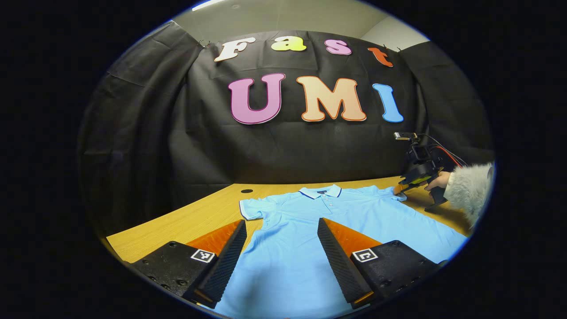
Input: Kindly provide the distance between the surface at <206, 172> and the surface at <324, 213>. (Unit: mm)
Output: 657 millimeters
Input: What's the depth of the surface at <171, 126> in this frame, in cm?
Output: 66.8 centimeters
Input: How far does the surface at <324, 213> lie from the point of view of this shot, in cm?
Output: 31.7 centimeters
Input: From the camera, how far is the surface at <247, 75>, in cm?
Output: 62.6 centimeters
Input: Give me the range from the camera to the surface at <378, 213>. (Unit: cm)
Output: 25.5 centimeters
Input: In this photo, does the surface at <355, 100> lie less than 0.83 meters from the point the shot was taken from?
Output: yes
